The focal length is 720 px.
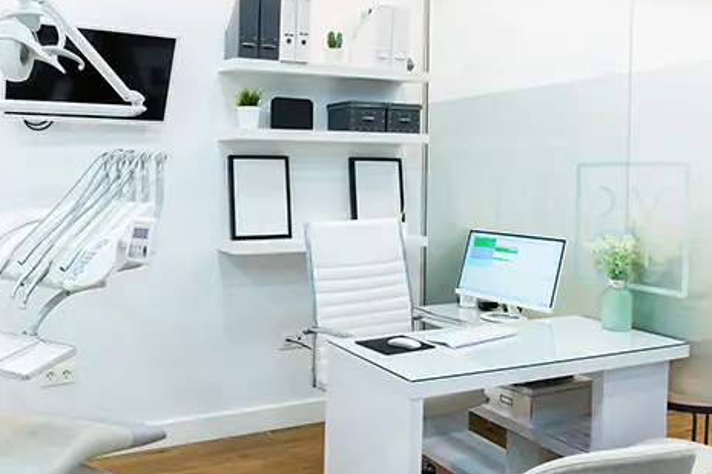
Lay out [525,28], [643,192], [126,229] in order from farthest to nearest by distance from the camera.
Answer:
[525,28]
[643,192]
[126,229]

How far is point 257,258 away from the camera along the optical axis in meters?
3.69

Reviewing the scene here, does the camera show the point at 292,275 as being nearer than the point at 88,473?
No

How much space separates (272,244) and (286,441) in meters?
1.01

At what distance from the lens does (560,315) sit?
3.30 metres

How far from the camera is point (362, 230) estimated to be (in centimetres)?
320

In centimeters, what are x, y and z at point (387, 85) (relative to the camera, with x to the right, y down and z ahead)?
(16, -81, 400)

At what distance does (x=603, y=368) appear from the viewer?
2.42m

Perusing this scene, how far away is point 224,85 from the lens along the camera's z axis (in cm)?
355

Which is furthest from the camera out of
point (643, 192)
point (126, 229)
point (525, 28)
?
point (525, 28)

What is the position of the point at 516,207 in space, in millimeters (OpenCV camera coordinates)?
(752, -132, 3579)

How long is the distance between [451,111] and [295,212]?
1.03 m

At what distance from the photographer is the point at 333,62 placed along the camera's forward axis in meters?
3.70

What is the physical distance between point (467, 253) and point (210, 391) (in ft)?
4.75

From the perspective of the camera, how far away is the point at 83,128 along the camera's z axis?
10.5ft

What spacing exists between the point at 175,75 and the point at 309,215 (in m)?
0.97

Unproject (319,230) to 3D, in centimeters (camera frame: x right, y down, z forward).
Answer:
(-16, -2, 307)

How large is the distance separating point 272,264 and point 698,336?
1961mm

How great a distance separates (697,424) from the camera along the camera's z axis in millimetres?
2709

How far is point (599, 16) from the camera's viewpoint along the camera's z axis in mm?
3134

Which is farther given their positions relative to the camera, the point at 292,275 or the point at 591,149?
the point at 292,275

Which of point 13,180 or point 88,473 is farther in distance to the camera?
point 13,180

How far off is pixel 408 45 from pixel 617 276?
1.74 meters
